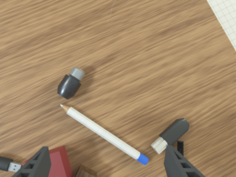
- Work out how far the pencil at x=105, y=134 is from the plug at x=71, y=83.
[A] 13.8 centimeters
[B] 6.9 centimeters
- [B] 6.9 centimeters
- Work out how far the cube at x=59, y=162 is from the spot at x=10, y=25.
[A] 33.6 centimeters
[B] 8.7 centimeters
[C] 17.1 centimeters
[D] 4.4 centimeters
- [C] 17.1 centimeters
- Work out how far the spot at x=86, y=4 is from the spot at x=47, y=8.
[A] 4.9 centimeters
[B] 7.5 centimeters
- [A] 4.9 centimeters
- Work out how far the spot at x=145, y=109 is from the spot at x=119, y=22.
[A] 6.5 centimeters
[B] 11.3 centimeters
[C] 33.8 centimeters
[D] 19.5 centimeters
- [B] 11.3 centimeters
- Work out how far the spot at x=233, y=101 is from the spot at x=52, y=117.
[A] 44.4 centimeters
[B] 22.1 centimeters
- [B] 22.1 centimeters
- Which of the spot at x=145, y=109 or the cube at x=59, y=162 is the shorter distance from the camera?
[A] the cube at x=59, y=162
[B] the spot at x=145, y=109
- [A] the cube at x=59, y=162
